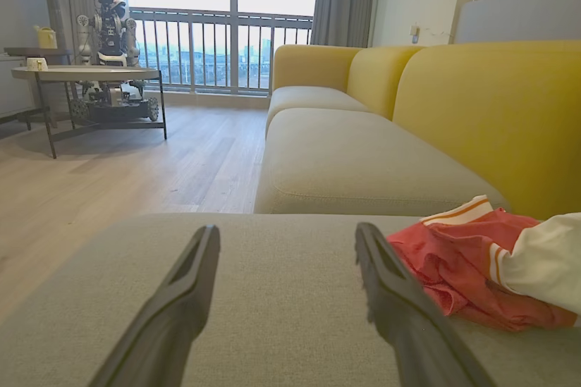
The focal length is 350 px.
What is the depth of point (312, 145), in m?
0.988
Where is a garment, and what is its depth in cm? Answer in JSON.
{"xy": [512, 271], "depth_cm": 27.9}
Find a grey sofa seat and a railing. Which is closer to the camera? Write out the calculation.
Grey sofa seat: pixel (349, 166), depth ≈ 81.7 cm
Railing: pixel (202, 68), depth ≈ 391.1 cm
Depths: 81.7 < 391.1
Closer: grey sofa seat
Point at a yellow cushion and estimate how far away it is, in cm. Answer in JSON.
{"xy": [380, 61], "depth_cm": 192.8}
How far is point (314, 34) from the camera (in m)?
3.559
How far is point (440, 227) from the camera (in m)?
0.319
